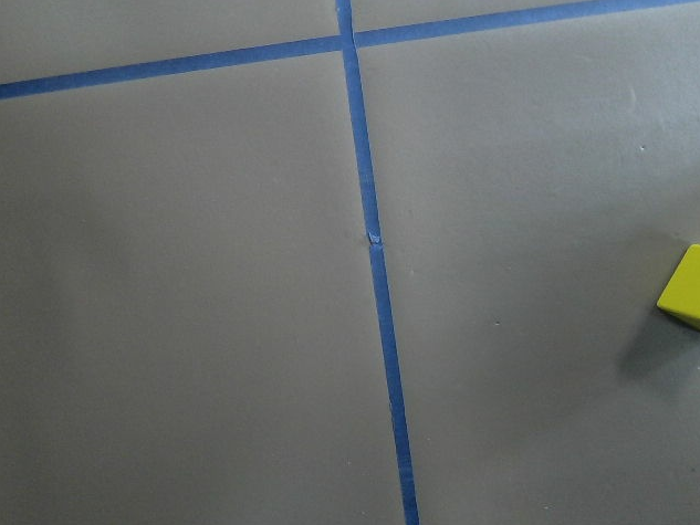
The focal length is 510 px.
- the yellow block at [688, 291] distance to camera: 331mm
- range to pixel [491, 150]: 347mm
- the yellow block at [688, 291] ↔ pixel [205, 338] distance: 322mm
- camera range to pixel [640, 328]: 356mm
